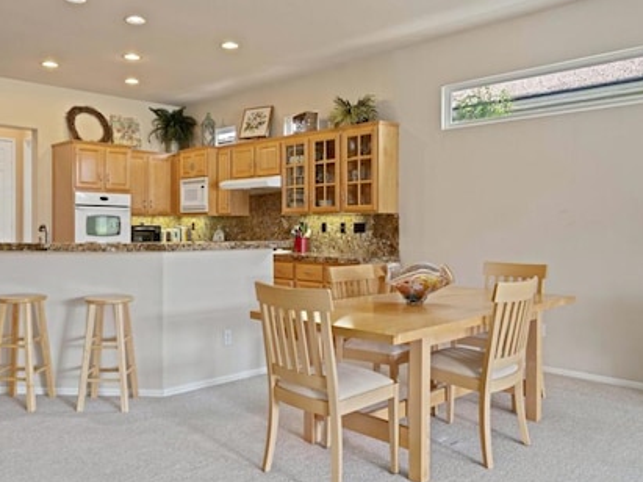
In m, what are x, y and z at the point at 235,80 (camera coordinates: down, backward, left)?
(-1.83, -6.98, 0.99)

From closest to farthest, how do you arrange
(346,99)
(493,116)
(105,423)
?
1. (105,423)
2. (493,116)
3. (346,99)

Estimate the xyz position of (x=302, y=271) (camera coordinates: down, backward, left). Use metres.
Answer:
(0.30, -6.19, 0.20)

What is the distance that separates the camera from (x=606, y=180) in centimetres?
466

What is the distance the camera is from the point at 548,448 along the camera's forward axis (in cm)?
326

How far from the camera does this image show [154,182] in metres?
7.65

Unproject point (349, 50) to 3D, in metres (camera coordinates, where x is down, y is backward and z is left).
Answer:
(-1.81, -5.94, -0.26)

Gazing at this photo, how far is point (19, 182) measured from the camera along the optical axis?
283 inches

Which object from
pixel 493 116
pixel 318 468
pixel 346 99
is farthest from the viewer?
pixel 346 99

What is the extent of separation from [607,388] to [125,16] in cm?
449

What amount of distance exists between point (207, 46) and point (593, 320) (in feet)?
13.0

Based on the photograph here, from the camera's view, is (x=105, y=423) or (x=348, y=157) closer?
(x=105, y=423)

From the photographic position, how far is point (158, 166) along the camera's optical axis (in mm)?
7727

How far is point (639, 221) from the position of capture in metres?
4.53

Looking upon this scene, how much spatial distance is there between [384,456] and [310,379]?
71 cm

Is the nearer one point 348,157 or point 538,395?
point 538,395

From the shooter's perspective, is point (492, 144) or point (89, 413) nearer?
point (89, 413)

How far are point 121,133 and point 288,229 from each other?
2527mm

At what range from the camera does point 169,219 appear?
8.17 m

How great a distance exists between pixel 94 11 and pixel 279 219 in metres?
3.27

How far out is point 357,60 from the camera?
20.6ft

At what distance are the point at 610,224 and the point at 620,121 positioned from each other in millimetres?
734

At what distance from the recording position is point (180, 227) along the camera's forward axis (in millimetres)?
8167
